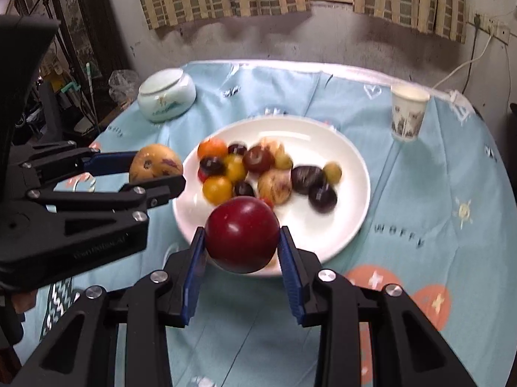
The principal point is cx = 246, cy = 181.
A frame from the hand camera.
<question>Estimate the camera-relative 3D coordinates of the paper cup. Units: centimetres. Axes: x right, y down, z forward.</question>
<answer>(25.0, -11.8, 26.6)</answer>
